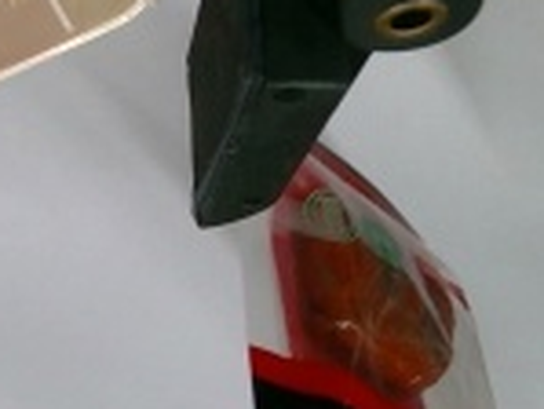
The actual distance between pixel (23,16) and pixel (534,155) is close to 23 cm.
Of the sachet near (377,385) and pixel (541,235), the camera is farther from pixel (541,235).
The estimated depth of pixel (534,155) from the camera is 38 cm.
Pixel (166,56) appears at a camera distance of 32 cm.
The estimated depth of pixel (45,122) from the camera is 33 cm.
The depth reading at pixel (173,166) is 36 cm.
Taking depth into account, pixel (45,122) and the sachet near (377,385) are 19 cm apart.
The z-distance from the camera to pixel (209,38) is 9 cm.
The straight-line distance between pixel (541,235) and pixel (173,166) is 18 cm.
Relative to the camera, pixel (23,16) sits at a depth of 26 cm.
